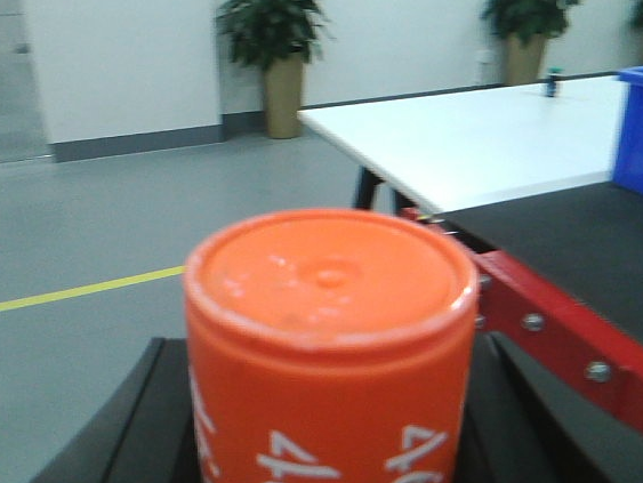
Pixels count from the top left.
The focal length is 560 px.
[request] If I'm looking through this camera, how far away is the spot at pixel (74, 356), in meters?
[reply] About 1.972 meters.
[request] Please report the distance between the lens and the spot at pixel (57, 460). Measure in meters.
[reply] About 0.077 meters.
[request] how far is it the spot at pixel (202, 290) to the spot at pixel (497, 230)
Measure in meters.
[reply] About 0.780 meters.
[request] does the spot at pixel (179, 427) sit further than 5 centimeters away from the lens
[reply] Yes.
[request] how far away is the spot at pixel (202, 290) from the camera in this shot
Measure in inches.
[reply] About 3.1 inches.
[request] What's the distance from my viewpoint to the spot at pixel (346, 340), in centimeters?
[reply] About 7.2 centimeters.
